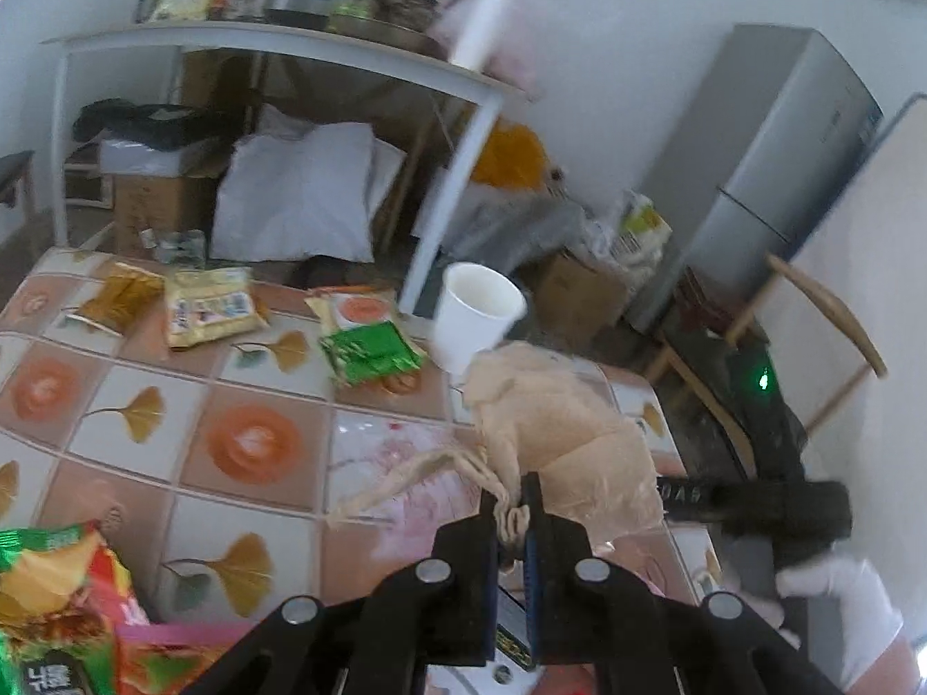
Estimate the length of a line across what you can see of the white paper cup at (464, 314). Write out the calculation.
Actual span ≈ 9.5 cm
Edge pixels: (430, 353), (501, 274)
Apparent span = sqrt((501 - 430)^2 + (353 - 274)^2) = 106 px
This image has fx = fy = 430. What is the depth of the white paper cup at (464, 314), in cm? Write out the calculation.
Distance from the camera = focal length * actual span / apparent span = 430 * 9.5 / 106 = 38.5 cm
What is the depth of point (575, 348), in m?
1.472
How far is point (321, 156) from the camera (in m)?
1.027
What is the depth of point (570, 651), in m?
0.064
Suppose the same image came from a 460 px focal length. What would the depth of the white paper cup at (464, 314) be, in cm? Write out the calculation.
Distance from the camera = focal length * actual span / apparent span = 460 * 9.5 / 106 = 41.2 cm
